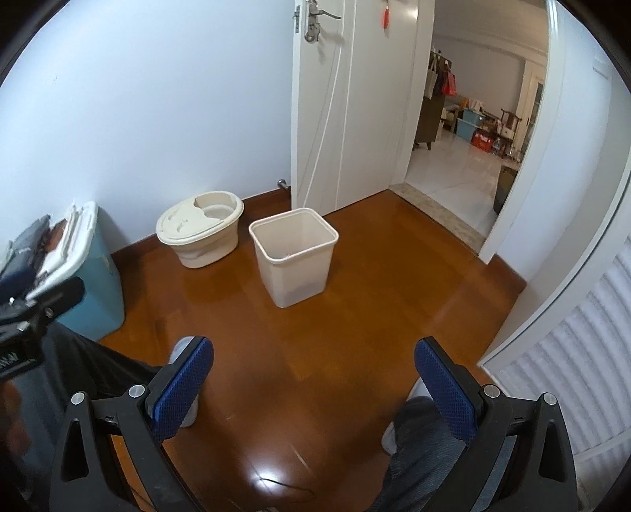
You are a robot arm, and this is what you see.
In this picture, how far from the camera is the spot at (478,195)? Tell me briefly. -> Roughly 66.0 in.
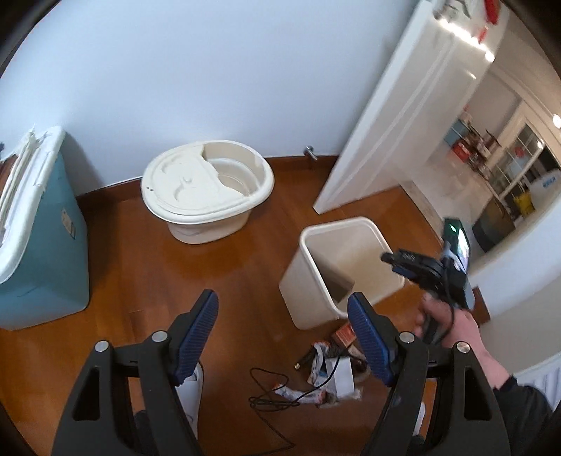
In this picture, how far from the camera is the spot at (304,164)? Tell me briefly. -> Roughly 37.8 in.
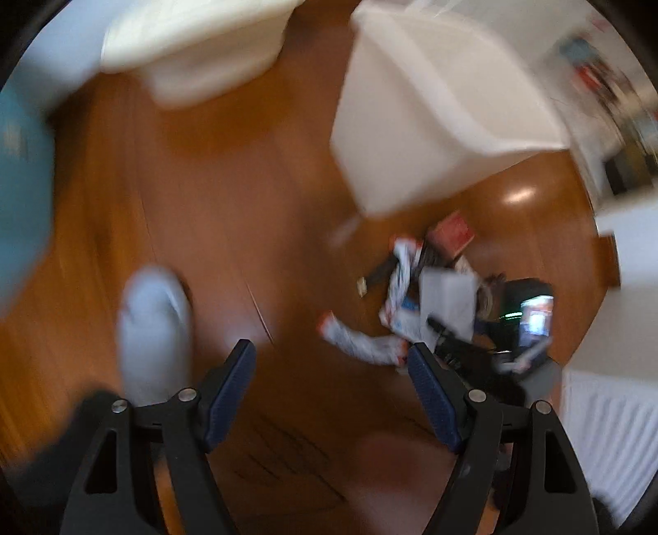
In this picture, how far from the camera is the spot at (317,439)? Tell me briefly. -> Roughly 14.0 in.
